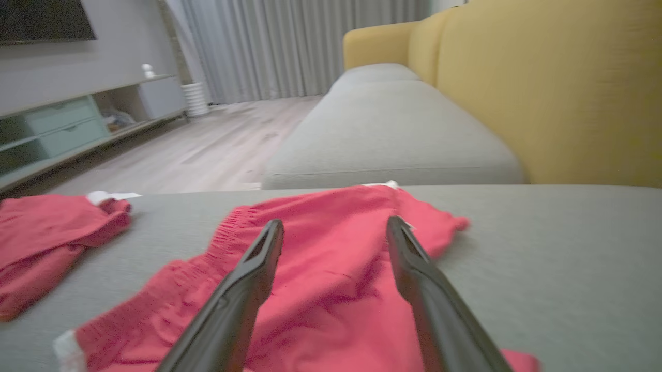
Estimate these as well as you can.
In this image, which is closer: the spot at pixel 416,177 or the spot at pixel 525,343?
Answer: the spot at pixel 525,343
does the camera sit more than 400 cm from the spot at pixel 63,33
True or false?
Answer: false
Check: the spot at pixel 378,181 nearer than 23 cm to camera? True or false?
Answer: false
